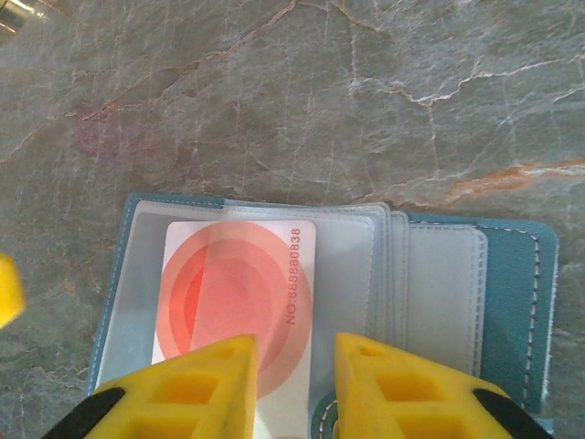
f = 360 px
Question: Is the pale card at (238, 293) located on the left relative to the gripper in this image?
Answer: yes

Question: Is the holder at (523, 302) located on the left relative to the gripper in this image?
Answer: no

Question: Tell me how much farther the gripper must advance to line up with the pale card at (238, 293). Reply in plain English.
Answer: The axial distance from the jaws to the pale card at (238, 293) is 1.8 cm.

